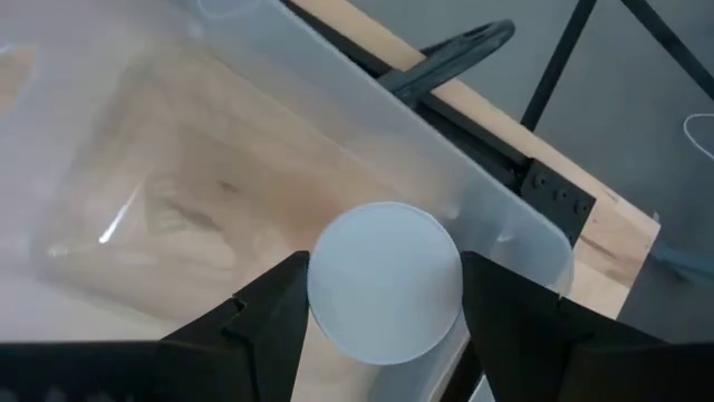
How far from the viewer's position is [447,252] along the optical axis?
10.2 centimetres

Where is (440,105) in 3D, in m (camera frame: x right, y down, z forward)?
(0.043, -0.049, 0.185)

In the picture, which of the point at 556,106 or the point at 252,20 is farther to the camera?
the point at 556,106

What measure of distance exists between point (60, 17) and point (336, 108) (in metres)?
0.12

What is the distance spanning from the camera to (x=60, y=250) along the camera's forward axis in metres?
0.15

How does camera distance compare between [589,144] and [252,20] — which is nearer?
[252,20]

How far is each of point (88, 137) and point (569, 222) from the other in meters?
0.25

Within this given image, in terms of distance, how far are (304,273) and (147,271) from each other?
0.11 meters

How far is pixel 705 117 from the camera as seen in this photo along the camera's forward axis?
147.0cm

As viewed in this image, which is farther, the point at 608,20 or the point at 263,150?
the point at 608,20

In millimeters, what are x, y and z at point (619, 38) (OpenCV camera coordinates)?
(929, -574, 1259)

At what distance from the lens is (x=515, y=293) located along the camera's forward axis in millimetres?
77

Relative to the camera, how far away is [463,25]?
40.55 inches

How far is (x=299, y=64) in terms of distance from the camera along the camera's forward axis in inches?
6.80

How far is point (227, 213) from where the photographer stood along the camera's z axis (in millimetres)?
174

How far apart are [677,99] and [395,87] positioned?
1791 mm

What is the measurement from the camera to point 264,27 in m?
0.17

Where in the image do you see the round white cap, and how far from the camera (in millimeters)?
(384, 296), 99 millimeters
